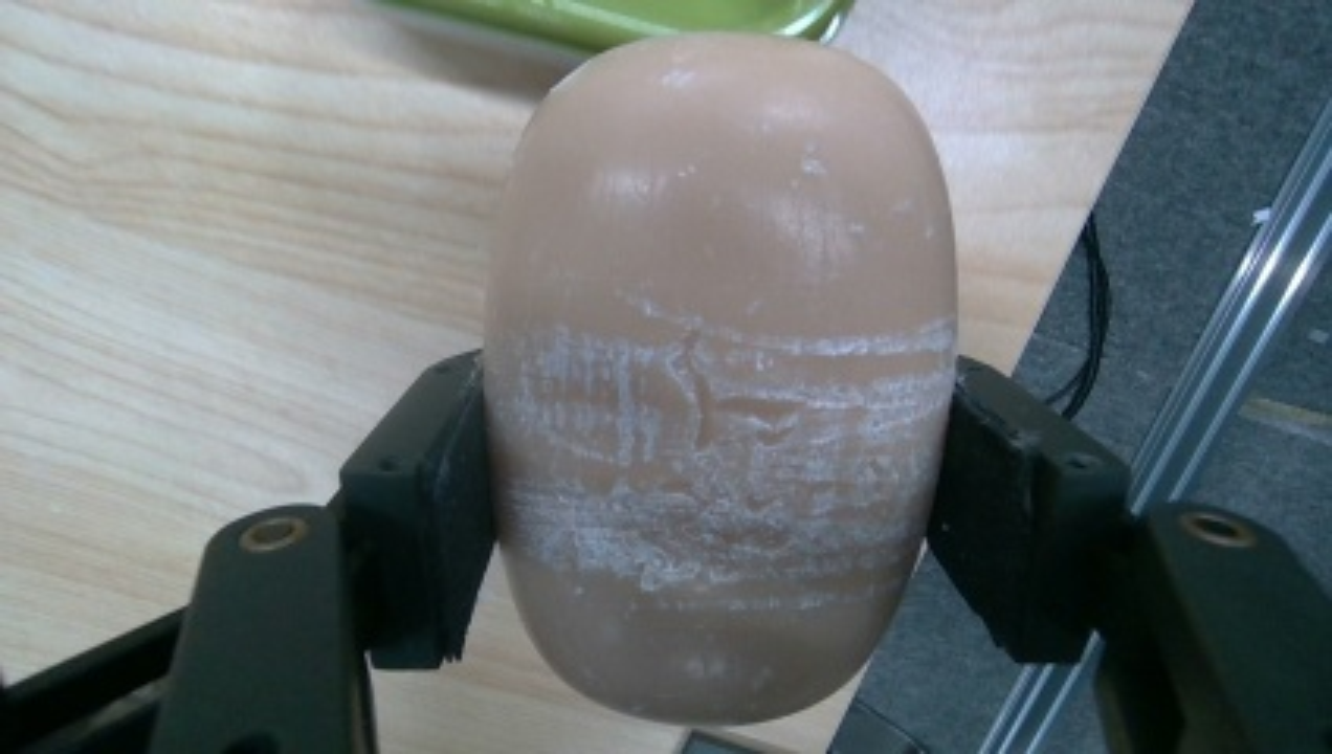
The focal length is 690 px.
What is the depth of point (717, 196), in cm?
6.9
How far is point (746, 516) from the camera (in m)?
0.076
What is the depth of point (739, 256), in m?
0.070
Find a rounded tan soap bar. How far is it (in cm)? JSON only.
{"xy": [724, 293], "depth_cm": 7.1}
